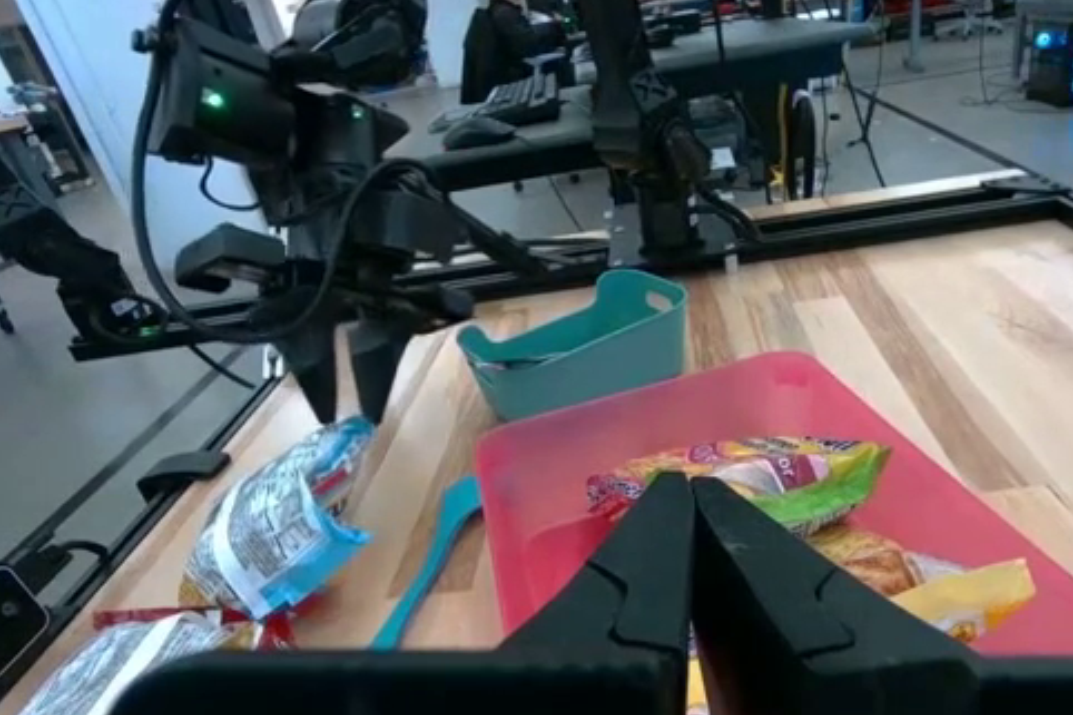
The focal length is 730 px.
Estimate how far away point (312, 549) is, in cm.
35.2
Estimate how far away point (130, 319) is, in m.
0.757
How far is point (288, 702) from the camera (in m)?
0.034
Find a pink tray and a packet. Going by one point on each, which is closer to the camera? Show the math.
Pink tray: pixel (773, 393), depth ≈ 40.6 cm
Packet: pixel (274, 546), depth ≈ 35.1 cm
Depths: 35.1 < 40.6
Closer to the camera: packet
